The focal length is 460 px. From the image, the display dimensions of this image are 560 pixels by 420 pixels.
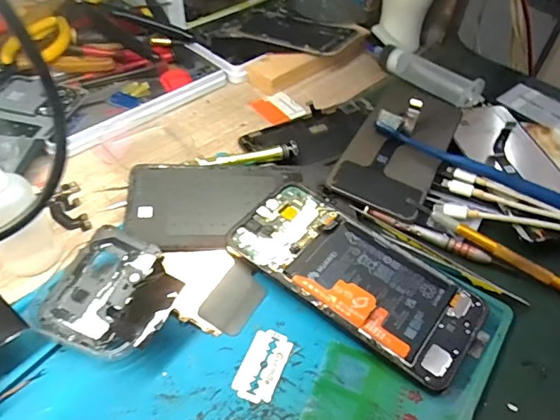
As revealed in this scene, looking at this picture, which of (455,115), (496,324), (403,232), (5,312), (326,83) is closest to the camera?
(5,312)

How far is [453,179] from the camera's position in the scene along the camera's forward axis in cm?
35.6

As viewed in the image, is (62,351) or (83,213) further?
(83,213)

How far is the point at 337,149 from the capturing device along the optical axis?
36.9 centimetres

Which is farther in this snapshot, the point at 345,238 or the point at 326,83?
the point at 326,83

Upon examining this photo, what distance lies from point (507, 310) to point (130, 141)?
313 millimetres

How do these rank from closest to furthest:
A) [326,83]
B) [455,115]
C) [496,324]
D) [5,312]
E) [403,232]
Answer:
[5,312] → [496,324] → [403,232] → [455,115] → [326,83]

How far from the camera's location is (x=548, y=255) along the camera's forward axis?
0.31 m

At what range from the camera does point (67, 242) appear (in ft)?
1.05

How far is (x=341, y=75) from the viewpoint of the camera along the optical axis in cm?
49.2

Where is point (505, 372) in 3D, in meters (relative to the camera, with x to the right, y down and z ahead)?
(0.133, 0.096, 0.260)

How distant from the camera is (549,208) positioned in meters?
0.33

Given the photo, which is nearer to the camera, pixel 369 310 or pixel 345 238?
pixel 369 310

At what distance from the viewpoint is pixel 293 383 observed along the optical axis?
0.25 m

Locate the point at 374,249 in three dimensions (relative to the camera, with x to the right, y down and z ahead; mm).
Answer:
(63, 26, 299)

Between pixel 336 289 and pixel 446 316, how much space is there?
0.07m

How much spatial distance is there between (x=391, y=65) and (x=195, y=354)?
35.2 cm

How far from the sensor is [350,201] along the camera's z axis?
33.7cm

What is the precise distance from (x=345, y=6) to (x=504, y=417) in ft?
1.42

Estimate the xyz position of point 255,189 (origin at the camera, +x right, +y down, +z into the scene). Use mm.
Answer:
(-18, -15, 339)

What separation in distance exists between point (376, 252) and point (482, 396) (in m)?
0.10

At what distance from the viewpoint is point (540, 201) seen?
1.082 ft

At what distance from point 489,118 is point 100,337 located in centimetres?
36.2
